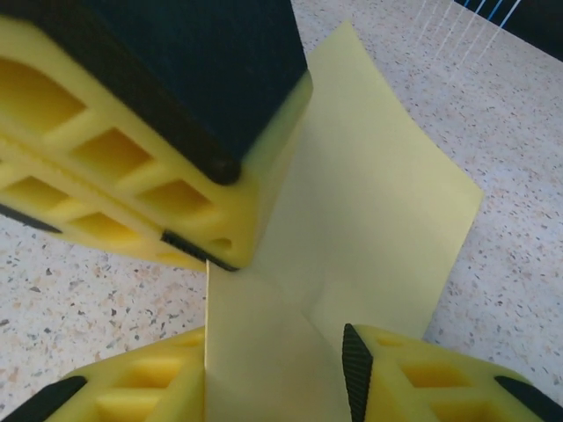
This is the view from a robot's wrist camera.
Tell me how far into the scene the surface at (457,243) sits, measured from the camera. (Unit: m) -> 0.178m
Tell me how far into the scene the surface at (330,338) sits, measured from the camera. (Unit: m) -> 0.129m
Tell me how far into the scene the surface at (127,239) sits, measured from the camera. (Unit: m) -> 0.067m
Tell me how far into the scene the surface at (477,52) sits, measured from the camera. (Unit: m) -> 0.340m
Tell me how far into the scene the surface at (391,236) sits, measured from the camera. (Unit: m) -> 0.167m
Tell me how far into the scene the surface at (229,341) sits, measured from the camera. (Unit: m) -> 0.079m
